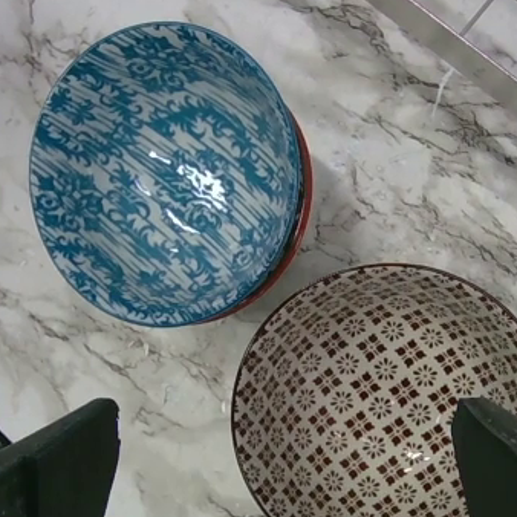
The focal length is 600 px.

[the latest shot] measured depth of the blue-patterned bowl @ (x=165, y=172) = 0.284 metres.
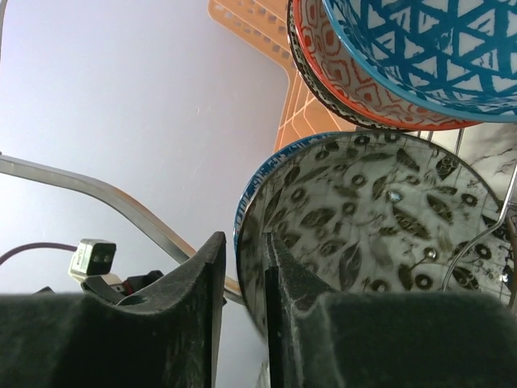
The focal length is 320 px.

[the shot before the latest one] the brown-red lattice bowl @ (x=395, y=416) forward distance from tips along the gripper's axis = 0.058 metres.
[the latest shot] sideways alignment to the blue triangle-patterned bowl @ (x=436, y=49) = Right 0.086 metres.
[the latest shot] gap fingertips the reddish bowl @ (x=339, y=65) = 0.086 metres.
